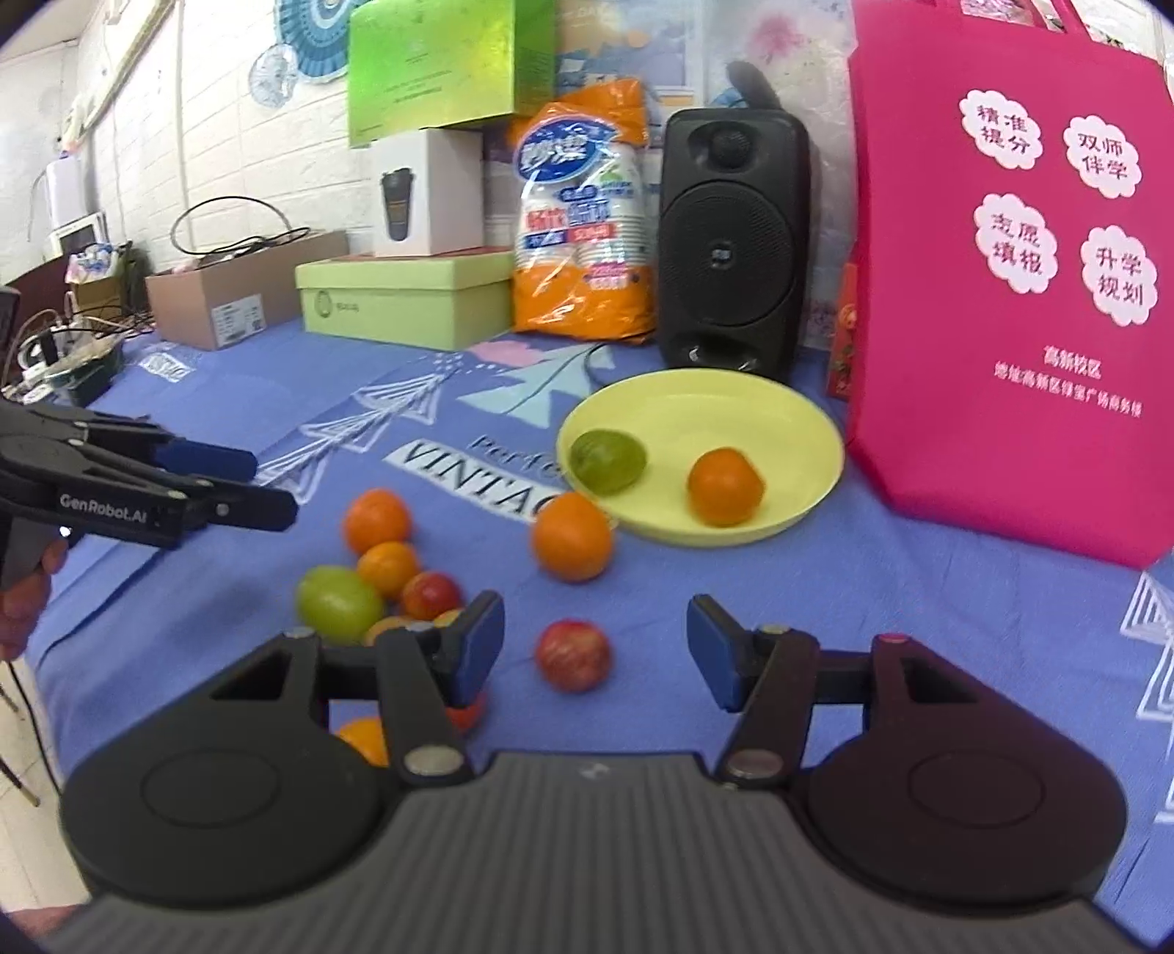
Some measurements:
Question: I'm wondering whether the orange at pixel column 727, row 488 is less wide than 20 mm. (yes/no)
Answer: No

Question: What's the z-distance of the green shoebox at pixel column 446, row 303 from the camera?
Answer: Approximately 502 mm

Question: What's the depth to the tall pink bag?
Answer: Approximately 259 mm

